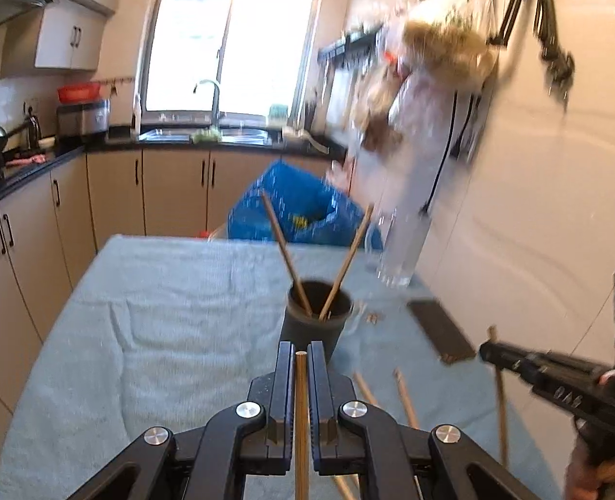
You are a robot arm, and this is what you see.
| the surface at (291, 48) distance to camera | 69 inches |
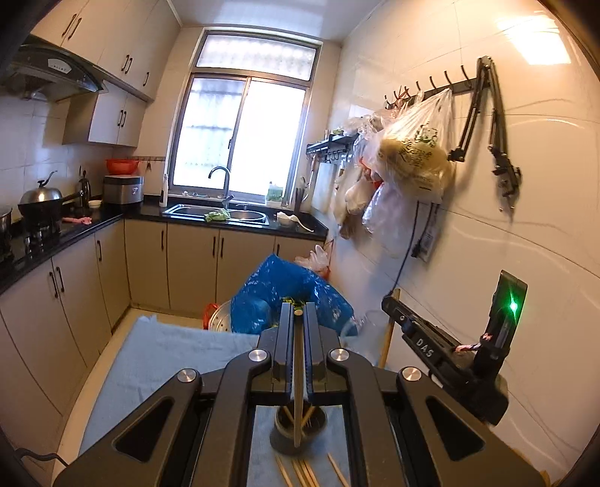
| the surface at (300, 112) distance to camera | 72 inches |
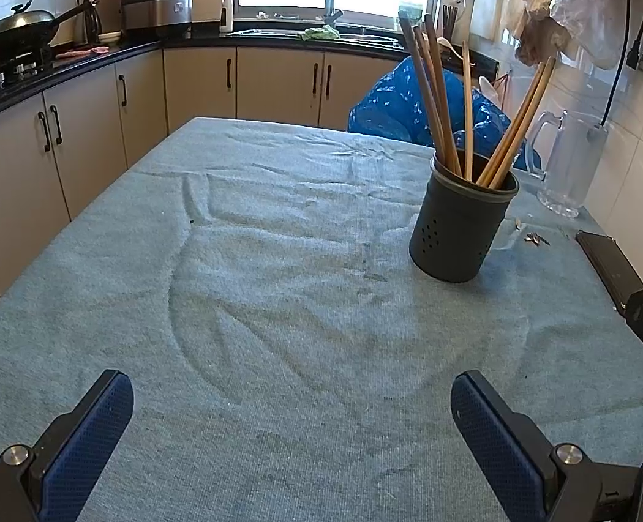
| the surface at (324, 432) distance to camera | 8 inches |
